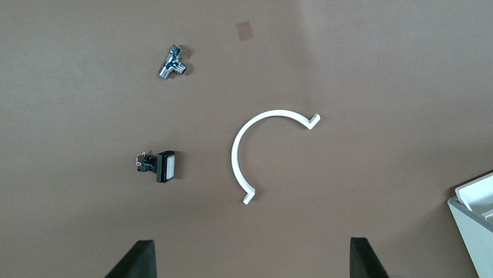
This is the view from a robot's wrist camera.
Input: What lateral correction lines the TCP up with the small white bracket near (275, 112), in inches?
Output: It comes to 0.4 in right.
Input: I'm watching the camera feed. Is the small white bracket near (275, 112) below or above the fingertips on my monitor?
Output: In the image, the small white bracket near (275, 112) is above the fingertips.
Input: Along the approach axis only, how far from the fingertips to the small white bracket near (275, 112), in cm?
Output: It's 40.9 cm.
